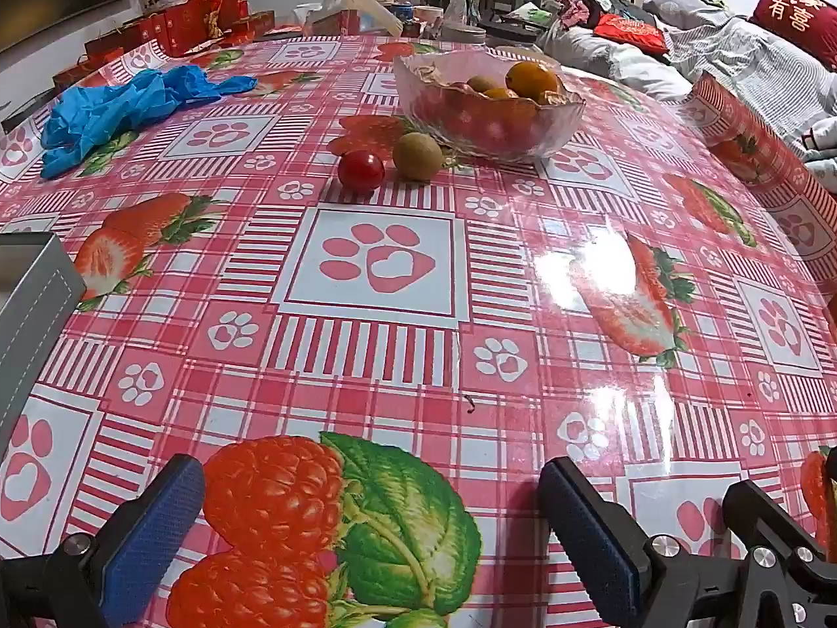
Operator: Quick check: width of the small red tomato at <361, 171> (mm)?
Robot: about 24mm
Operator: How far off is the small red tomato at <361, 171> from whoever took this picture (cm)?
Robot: about 18.5cm
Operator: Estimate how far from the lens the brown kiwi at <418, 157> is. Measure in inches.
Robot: about 7.5in
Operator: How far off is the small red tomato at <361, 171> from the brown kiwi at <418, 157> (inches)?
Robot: about 1.3in
